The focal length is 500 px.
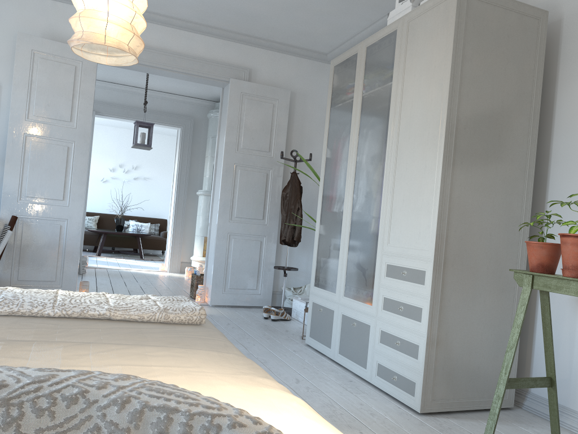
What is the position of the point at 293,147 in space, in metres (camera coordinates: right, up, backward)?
(0.05, 0.87, -5.49)

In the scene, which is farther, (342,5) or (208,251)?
(208,251)

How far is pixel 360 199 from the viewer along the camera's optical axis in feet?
17.9

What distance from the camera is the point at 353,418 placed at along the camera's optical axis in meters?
2.37

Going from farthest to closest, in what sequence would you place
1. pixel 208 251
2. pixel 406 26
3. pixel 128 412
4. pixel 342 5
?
pixel 208 251 > pixel 342 5 > pixel 406 26 > pixel 128 412

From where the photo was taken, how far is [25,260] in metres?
4.43

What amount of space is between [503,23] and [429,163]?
0.83 meters

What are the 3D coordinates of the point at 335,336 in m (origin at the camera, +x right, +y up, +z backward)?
(0.31, -0.74, -3.38)

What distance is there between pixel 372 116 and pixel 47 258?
3753 mm

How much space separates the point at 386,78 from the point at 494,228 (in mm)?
3268

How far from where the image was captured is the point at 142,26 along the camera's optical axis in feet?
7.76

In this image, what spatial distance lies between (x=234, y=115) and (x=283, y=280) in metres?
1.83

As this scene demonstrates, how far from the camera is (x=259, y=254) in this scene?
5.29 metres

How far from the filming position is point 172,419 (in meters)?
0.35

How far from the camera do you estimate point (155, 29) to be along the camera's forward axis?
4.91 meters

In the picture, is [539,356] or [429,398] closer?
[429,398]

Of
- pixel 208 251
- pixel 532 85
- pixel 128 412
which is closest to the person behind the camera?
pixel 128 412

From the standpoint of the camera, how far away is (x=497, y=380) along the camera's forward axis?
2675 millimetres

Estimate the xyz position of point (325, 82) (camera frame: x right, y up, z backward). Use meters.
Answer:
(0.41, 1.61, -5.61)

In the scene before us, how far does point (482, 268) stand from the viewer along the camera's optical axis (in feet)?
8.59

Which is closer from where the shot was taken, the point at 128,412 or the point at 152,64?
the point at 128,412

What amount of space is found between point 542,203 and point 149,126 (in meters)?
4.78

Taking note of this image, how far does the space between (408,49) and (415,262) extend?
1.23 meters
